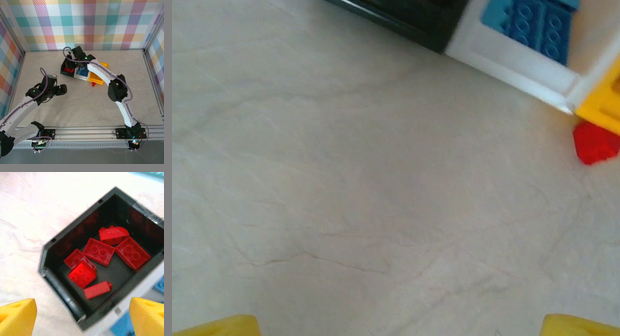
Can you tell me how I should move the hand, sideways, vertically and forward or back, to get to the white bin located at (513, 64)? No need to be exact. Answer in a sentence.
The displacement from the fingertips to the white bin located at (513, 64) in the end-effector frame is 9 centimetres right, 6 centimetres up and 21 centimetres forward.
